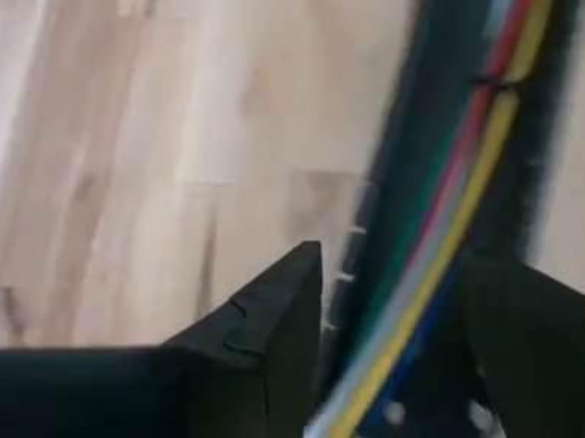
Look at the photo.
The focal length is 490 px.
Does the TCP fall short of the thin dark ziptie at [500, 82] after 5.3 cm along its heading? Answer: yes
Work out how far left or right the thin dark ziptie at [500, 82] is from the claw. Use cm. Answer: right by 4.8 cm
